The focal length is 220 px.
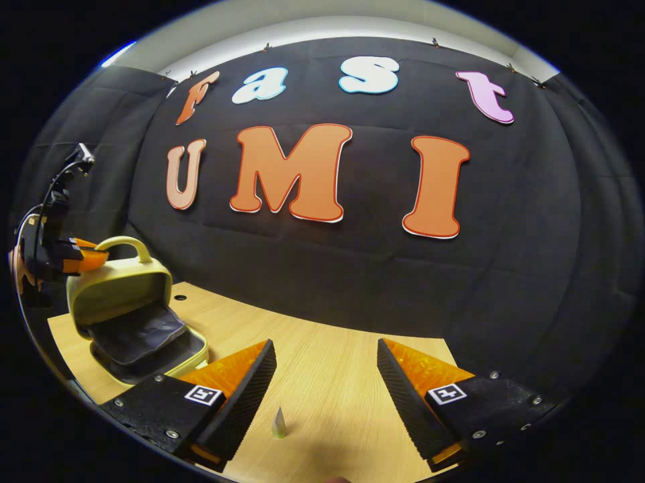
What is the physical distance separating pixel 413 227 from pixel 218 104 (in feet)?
2.829

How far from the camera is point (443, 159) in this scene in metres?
0.445

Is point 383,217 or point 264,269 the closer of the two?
point 383,217

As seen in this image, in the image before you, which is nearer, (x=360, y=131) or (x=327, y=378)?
(x=327, y=378)

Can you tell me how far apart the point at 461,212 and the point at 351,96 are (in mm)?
469

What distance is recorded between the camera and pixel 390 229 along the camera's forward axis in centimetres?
52.7

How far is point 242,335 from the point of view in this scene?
1.795ft

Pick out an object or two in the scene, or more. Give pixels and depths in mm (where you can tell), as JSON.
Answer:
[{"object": "small skin care tube", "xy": [279, 423]}, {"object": "wooden table", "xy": [322, 376], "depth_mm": 415}, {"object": "suitcase", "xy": [124, 294]}]

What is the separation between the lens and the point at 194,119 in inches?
25.58

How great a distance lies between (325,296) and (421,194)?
16.63 inches

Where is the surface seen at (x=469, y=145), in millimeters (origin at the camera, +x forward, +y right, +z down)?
(414, 383, -291)

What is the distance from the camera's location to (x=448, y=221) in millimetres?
480

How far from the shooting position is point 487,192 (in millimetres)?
432

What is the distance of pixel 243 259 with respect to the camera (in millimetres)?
677

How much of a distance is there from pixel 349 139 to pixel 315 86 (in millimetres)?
261

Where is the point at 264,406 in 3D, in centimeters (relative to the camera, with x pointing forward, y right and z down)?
(29.1, -11.7, 36.6)

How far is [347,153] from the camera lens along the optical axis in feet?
1.665
